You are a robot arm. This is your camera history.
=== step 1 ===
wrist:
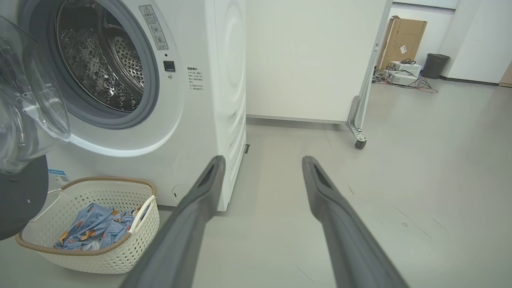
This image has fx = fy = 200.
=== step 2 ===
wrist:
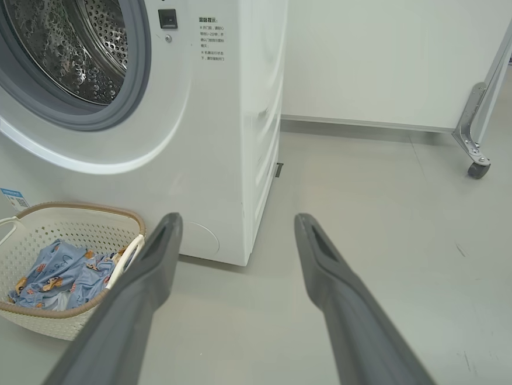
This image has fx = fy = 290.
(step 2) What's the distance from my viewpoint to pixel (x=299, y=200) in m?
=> around 0.805m
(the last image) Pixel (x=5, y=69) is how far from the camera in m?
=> around 0.443m
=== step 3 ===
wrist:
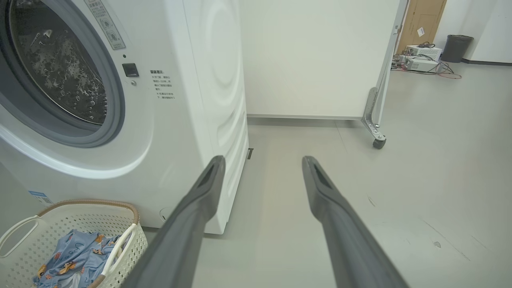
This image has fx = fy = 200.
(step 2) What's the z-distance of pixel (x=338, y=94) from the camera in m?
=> around 0.998m
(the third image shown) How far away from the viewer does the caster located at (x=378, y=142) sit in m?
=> around 0.859m
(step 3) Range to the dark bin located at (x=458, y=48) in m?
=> around 2.072m
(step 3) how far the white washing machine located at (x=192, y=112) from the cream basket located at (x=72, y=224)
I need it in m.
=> around 0.505m
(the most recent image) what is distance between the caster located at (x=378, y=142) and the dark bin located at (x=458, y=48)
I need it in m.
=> around 2.418m
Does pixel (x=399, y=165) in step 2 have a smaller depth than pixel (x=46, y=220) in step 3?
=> no
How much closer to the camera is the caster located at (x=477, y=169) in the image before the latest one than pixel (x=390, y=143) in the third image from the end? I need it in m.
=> 0.171m
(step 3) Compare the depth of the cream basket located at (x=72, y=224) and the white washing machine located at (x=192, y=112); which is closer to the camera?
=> the white washing machine
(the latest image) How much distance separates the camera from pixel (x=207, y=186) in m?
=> around 0.083m
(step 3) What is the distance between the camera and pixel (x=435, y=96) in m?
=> around 1.377m
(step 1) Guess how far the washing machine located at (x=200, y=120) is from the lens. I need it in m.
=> around 0.448m
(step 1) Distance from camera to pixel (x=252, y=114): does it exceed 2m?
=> no
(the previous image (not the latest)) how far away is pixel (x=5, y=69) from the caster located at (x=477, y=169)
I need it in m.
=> around 1.157m
